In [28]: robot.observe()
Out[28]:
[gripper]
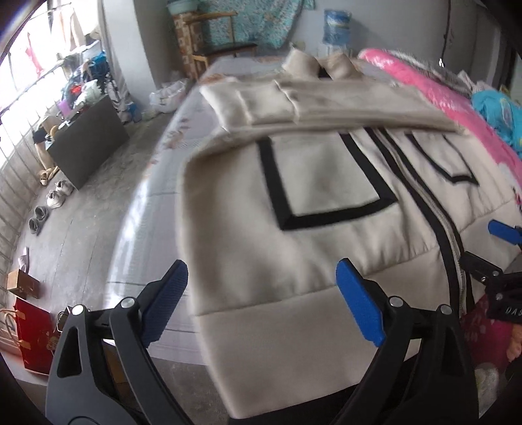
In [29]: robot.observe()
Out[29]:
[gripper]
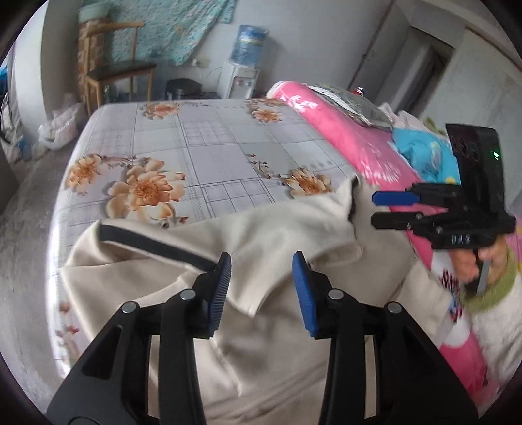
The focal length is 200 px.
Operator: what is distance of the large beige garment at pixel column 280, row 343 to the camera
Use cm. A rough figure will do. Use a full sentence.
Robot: The picture puts the large beige garment at pixel column 280, row 343 at a depth of 16 cm.
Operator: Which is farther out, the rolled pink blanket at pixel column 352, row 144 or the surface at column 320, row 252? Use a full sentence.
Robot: Out of the rolled pink blanket at pixel column 352, row 144 and the surface at column 320, row 252, the one further from the camera is the rolled pink blanket at pixel column 352, row 144.
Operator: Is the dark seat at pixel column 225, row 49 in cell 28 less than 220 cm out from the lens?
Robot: yes
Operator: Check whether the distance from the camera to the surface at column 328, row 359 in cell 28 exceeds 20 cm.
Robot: no
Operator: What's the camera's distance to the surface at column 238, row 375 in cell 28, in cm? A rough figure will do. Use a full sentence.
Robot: The surface at column 238, row 375 in cell 28 appears at a camera distance of 10 cm.
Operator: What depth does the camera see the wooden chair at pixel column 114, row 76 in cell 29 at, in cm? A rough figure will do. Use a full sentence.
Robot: The estimated depth of the wooden chair at pixel column 114, row 76 in cell 29 from the camera is 67 cm.
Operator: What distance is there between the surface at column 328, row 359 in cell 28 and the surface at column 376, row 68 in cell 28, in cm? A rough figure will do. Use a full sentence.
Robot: The estimated distance from the surface at column 376, row 68 in cell 28 to the surface at column 328, row 359 in cell 28 is 77 cm.
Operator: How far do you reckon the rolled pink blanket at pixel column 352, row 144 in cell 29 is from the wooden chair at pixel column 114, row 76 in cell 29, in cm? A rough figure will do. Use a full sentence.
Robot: The rolled pink blanket at pixel column 352, row 144 in cell 29 and the wooden chair at pixel column 114, row 76 in cell 29 are 119 cm apart.
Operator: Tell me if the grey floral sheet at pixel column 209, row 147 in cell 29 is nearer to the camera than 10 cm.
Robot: no
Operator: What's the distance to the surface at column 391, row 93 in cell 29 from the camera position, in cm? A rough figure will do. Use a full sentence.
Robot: The estimated depth of the surface at column 391, row 93 in cell 29 from the camera is 240 cm.
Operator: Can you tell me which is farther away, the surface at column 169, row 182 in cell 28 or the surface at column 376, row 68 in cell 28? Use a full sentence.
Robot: Of the surface at column 169, row 182 in cell 28 and the surface at column 376, row 68 in cell 28, the one farther from the camera is the surface at column 376, row 68 in cell 28.
